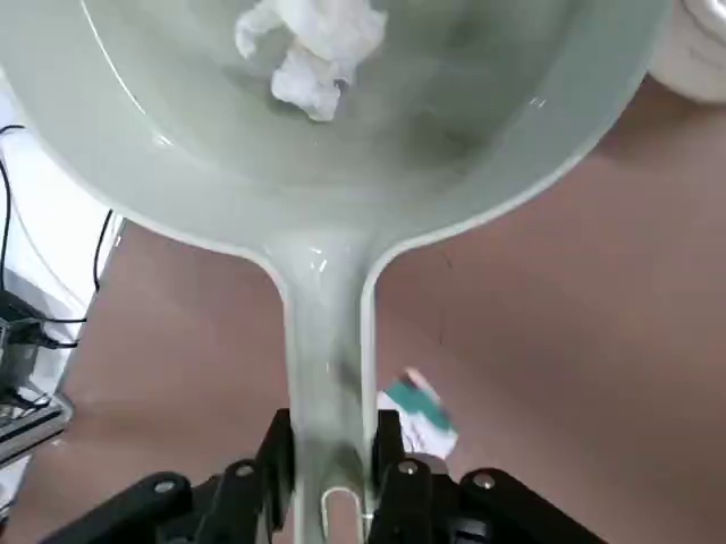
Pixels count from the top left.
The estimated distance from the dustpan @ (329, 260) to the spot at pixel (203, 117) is 92 millimeters.
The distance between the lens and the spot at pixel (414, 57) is 182 millimeters.
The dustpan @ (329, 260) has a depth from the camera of 153 millimeters.
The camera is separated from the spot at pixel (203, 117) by 188 millimeters.
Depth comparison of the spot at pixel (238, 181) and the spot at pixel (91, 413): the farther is the spot at pixel (91, 413).
